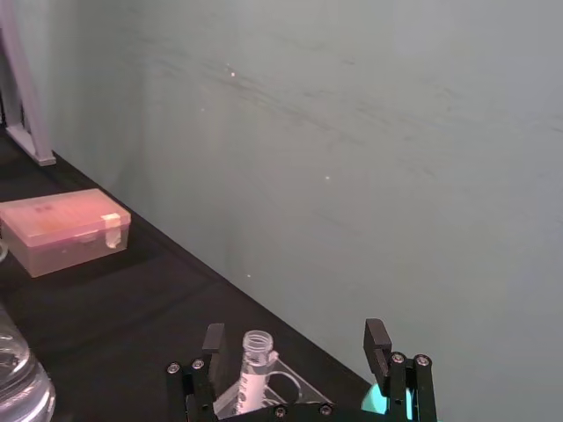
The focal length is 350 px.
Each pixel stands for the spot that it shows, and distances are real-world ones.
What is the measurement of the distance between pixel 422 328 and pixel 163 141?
0.831 meters

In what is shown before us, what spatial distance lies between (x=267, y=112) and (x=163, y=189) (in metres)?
0.464

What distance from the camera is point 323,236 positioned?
776mm

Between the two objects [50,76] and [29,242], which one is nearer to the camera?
[29,242]

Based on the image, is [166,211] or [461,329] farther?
[166,211]

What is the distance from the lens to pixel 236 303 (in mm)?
436

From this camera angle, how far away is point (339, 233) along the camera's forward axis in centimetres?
75.1

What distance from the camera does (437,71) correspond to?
1.870 feet

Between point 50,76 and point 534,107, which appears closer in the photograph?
point 534,107

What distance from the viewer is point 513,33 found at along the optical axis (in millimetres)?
502

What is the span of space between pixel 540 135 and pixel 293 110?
444mm

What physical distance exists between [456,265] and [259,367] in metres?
0.519

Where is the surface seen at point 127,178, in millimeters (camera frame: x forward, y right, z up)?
(1170, -519, 112)

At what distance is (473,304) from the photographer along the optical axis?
24.41 inches

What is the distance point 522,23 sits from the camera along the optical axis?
49.4 centimetres

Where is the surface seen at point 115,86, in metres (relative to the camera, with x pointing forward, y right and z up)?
(1.083, -0.518, 0.395)

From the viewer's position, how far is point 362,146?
2.218ft

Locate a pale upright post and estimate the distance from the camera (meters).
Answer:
(22, 97), 0.552 meters
